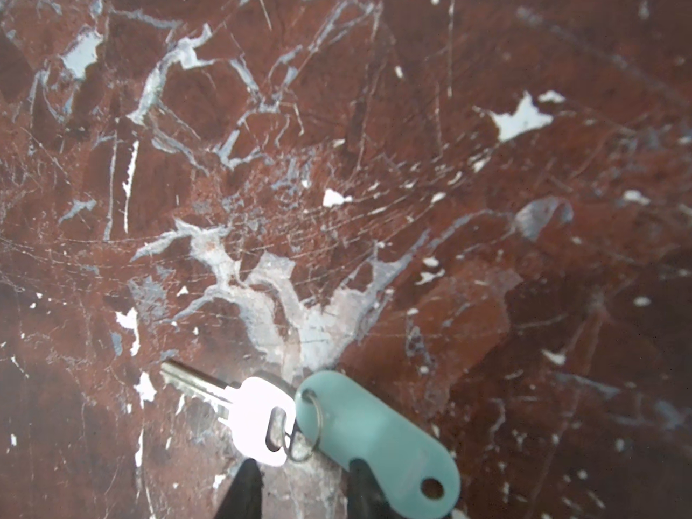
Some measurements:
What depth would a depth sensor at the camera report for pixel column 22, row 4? Roughly 5.6 inches.
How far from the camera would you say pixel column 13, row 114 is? The depth is 5.6 inches.
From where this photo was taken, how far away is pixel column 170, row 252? Estimated at 4.8 inches.
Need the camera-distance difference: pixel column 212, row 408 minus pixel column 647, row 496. Around 1.1 inches, I think.
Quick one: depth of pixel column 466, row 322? 3.9 inches from the camera.
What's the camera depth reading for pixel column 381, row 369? 4.1 inches, roughly.
